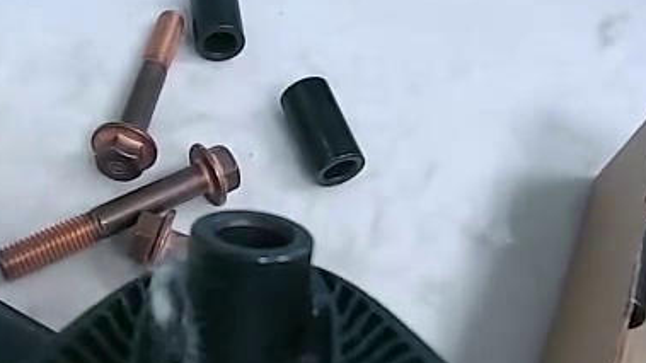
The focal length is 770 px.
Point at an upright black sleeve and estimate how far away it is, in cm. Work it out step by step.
Position in the image: (236, 348)
Edges: (179, 326), (304, 351)
Span in the image = √((304 - 179)² + (351 - 326)²) = 127 px
Physical span ≈ 2.1 cm
Depth = focal length · physical span / span in the image = 770 · 2.1 / 127 = 12.7 cm
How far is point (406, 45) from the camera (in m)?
0.315
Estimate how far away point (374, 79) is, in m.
0.300
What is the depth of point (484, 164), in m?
0.285
